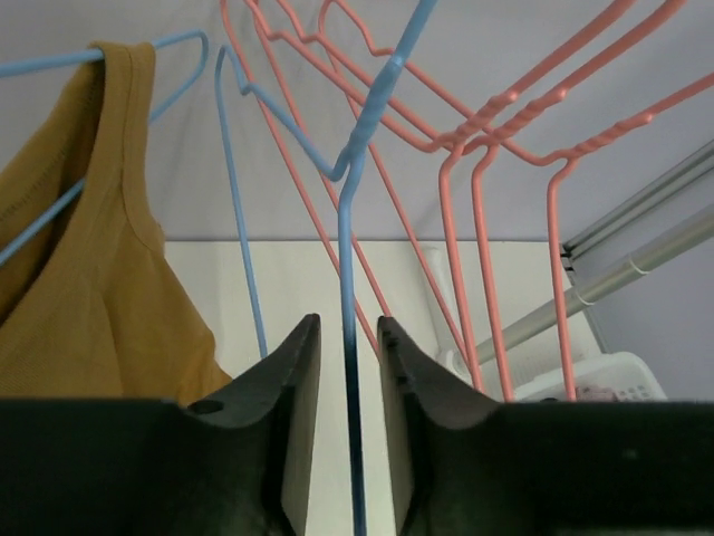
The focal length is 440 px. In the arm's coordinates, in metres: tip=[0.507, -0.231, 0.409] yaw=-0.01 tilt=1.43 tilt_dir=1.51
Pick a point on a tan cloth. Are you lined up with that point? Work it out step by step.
Tan cloth: pixel (100, 321)
Where the gripper would land if lowered straight down: (228, 471)
Gap right in the image: about -0.123 m
Gap up in the image: about 0.073 m
Image right, in the arm's axes = (cos(yaw), sin(yaw)) = (cos(-0.01), sin(-0.01)) = (1.000, -0.010)
Image up, in the arm's axes = (-sin(yaw), cos(yaw)) = (0.010, 1.000)
Move = gap right * image right + gap up * image up = -0.123 * (1.000, -0.010) + 0.073 * (0.010, 1.000) = (-0.122, 0.074) m
Target = tip + move = (0.507, -0.231) + (-0.122, 0.074) = (0.385, -0.157) m
Distance to move = sqrt((-0.122)^2 + 0.074^2) = 0.143 m
Lined up (within 0.02 m)? 0.143 >= 0.02, so no
